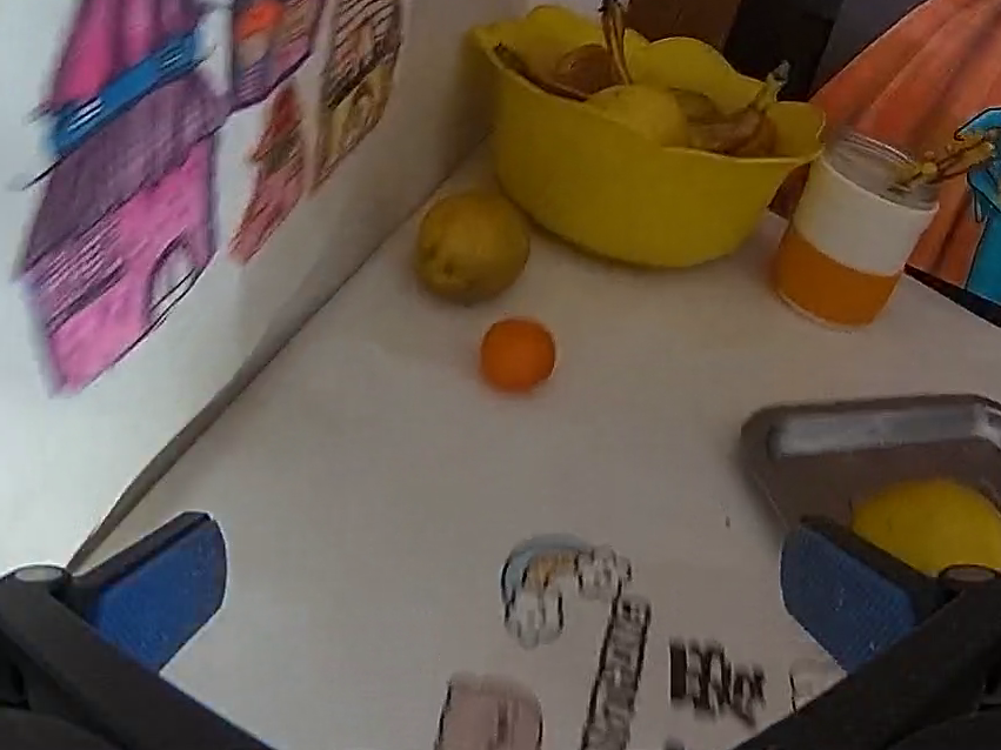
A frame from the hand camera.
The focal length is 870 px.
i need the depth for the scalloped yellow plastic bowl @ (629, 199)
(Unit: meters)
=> Roughly 0.446 m.
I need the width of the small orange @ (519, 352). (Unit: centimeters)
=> Roughly 3.2 cm.
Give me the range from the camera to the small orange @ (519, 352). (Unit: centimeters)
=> Roughly 37.1 cm.
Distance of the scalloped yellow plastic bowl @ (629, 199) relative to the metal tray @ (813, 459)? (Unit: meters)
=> Roughly 0.161 m.
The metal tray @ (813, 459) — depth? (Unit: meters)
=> Roughly 0.391 m.
